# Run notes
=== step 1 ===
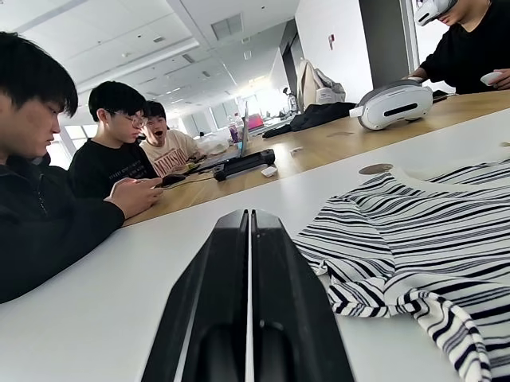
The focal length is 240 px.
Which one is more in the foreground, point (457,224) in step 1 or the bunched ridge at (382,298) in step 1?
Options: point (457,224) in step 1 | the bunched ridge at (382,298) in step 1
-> the bunched ridge at (382,298) in step 1
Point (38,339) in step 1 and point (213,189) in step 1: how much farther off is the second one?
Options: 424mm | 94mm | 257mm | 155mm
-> 424mm
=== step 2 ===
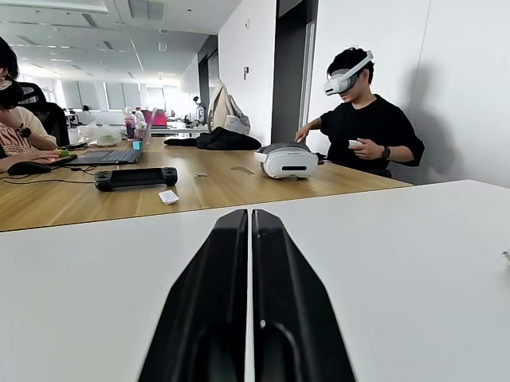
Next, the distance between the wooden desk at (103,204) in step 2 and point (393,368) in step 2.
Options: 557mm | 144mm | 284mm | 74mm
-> 557mm
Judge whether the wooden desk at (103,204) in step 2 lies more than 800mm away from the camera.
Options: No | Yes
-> No
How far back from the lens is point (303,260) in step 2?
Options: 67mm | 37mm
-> 67mm
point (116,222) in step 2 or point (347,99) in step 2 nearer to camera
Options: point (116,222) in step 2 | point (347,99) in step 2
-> point (116,222) in step 2
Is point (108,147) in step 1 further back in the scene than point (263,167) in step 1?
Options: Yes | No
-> Yes
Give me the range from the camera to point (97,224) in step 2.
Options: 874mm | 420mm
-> 420mm
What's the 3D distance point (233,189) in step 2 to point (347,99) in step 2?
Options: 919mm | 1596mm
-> 919mm
